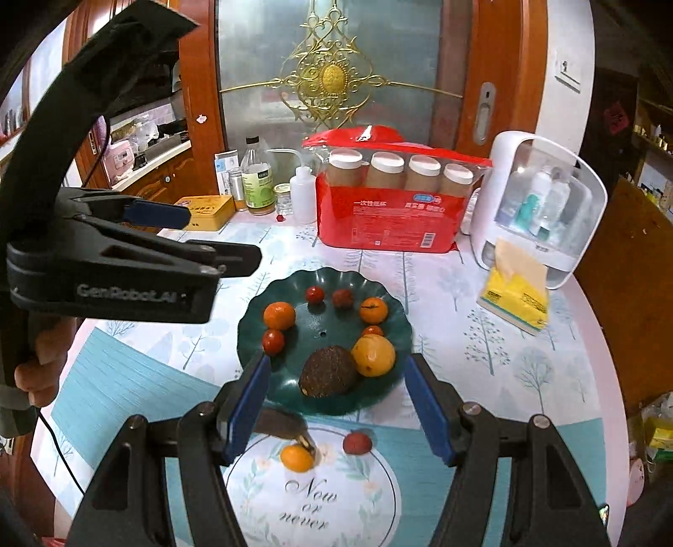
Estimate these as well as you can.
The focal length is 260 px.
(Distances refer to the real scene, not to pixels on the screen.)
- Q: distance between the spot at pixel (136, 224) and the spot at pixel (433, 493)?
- Best guess: 15.2 in.
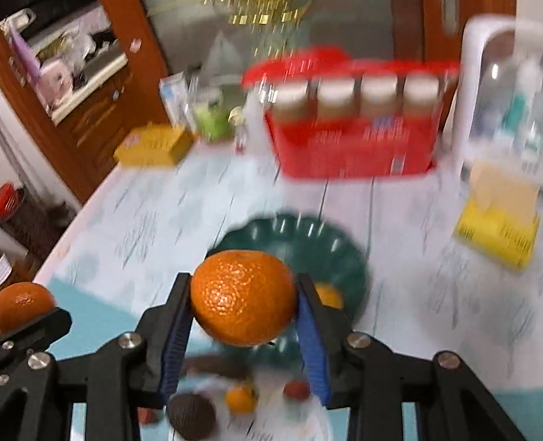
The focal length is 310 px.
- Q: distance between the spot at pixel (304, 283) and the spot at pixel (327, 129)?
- Best guess: 15.1 in.
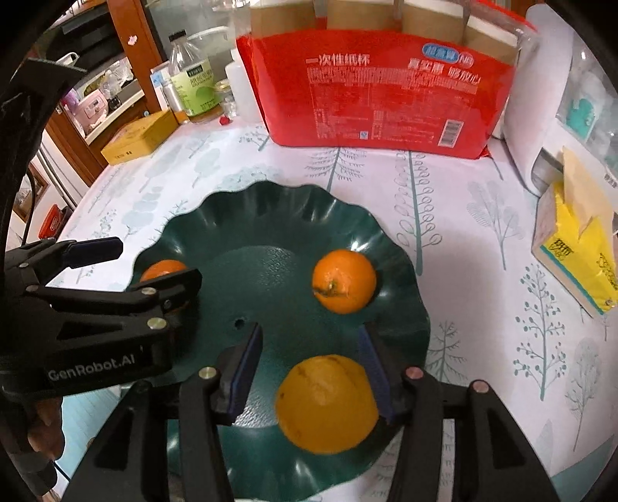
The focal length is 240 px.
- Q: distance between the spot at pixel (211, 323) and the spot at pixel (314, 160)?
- Best guess: 7.8 in.
